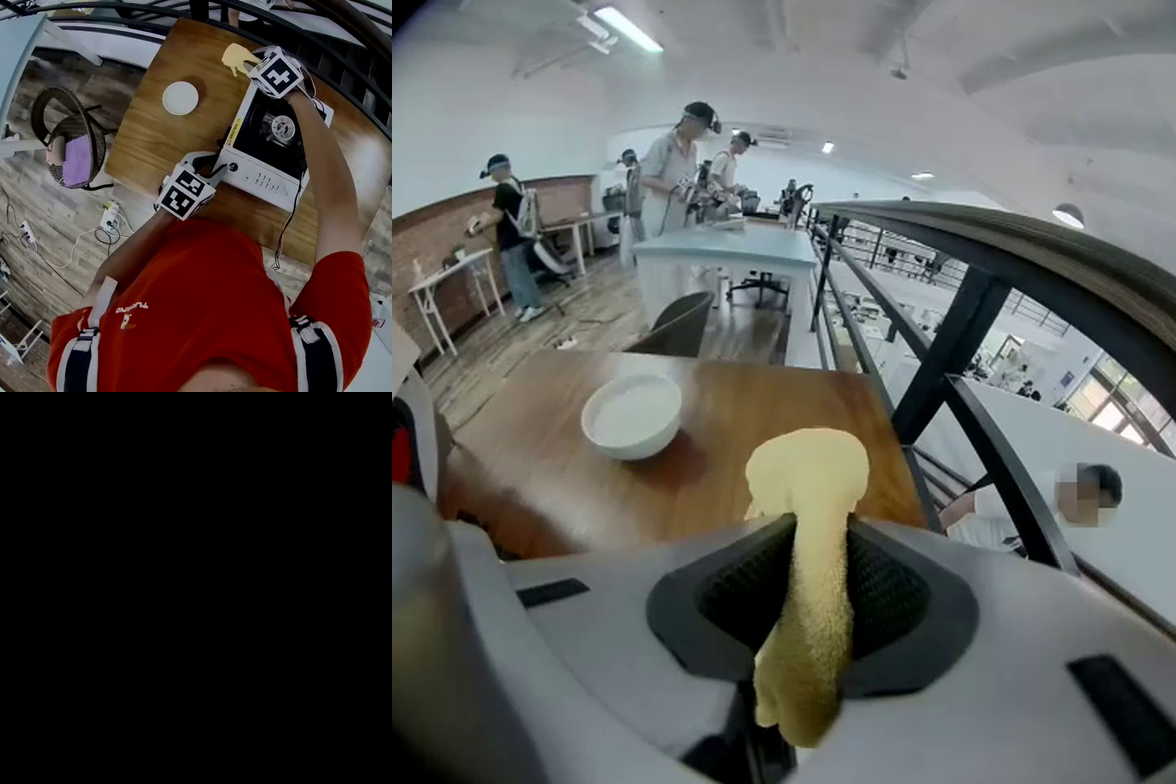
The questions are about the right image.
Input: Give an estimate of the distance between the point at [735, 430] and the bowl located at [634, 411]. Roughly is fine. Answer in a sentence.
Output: The estimated distance from the bowl located at [634, 411] to the point at [735, 430] is 0.1 metres.
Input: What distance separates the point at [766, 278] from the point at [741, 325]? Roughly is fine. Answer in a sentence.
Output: Taking depth into account, the point at [766, 278] and the point at [741, 325] are 0.8 metres apart.
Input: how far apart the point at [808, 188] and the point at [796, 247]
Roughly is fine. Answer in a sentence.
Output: A straight line from the point at [808, 188] to the point at [796, 247] would be 1.3 metres long.
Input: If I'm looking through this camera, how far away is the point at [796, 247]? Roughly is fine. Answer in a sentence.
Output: As far as I can tell, the point at [796, 247] is 1.1 metres from the camera.
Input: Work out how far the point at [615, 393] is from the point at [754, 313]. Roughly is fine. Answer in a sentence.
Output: The real-world distance between the point at [615, 393] and the point at [754, 313] is approximately 2.3 metres.
